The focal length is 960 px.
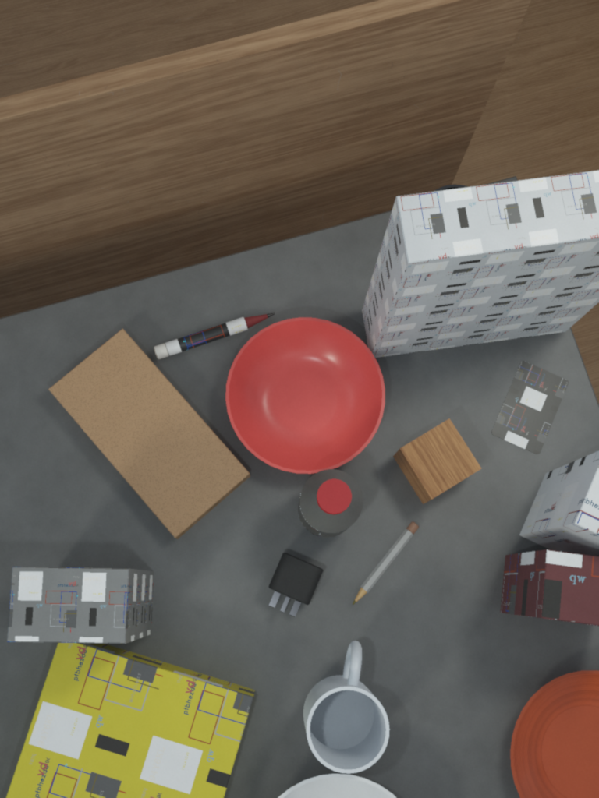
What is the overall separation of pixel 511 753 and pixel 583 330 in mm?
919

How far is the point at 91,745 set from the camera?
868 mm

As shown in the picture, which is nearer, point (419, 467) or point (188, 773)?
point (188, 773)

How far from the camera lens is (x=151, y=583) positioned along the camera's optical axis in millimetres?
941

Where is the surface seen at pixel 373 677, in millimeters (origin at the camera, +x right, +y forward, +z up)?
(72, 943, -273)

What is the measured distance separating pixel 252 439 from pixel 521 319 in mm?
288

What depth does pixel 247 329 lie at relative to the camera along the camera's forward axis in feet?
3.279

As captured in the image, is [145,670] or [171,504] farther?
[171,504]

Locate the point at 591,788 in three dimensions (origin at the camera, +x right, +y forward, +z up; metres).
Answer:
(0.280, 0.924, -0.374)

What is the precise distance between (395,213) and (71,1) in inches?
50.07

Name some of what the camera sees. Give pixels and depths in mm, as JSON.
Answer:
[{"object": "box", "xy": [552, 586], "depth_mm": 812}]

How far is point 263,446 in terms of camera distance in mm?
963

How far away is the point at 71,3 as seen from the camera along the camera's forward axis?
1752 mm

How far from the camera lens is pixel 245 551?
96.4 cm

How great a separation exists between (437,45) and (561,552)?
500 millimetres

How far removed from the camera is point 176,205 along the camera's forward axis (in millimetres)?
1124

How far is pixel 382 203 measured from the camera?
4.319ft

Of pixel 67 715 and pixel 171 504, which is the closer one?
pixel 67 715
